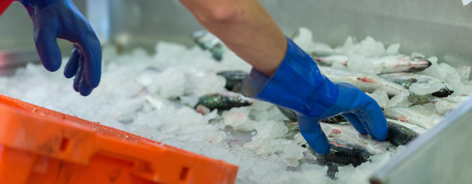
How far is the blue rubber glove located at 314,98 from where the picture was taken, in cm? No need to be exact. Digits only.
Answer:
60
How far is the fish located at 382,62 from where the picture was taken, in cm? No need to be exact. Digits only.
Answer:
94
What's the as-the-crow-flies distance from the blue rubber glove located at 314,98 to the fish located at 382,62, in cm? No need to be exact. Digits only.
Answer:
42
